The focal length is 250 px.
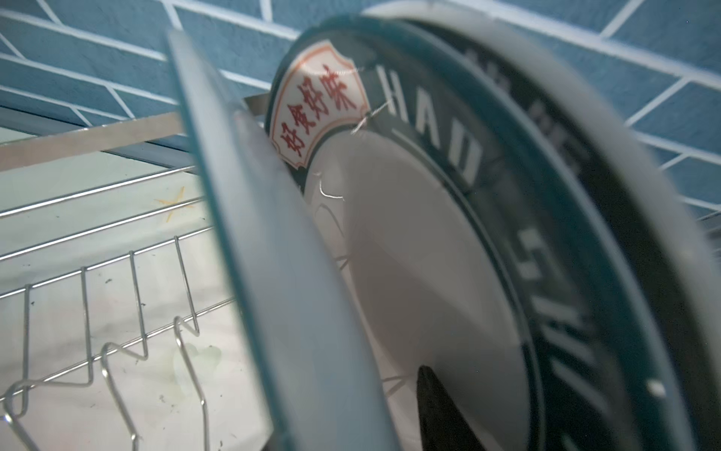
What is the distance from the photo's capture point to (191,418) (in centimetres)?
17.9

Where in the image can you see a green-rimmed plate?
(429, 254)

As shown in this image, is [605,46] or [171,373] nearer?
[605,46]

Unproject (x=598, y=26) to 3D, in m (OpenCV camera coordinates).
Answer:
(0.124, -0.106, 0.136)

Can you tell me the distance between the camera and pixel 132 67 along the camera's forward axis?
20.1cm

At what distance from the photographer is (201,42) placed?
6.88 inches

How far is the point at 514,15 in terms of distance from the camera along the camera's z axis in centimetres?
13.7

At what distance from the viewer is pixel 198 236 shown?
0.228 metres

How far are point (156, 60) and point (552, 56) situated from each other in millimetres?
275

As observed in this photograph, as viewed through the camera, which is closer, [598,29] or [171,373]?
[598,29]

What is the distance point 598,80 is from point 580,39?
0.106ft

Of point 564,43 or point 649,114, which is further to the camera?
point 649,114

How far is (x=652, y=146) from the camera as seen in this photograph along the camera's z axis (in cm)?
19.1

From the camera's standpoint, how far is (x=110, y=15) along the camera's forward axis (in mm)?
170

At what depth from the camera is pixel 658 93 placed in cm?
15.9

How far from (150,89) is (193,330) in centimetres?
19.4

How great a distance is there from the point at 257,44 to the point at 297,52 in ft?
0.407

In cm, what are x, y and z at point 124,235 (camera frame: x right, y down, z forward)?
(-20.9, -0.1, 21.8)
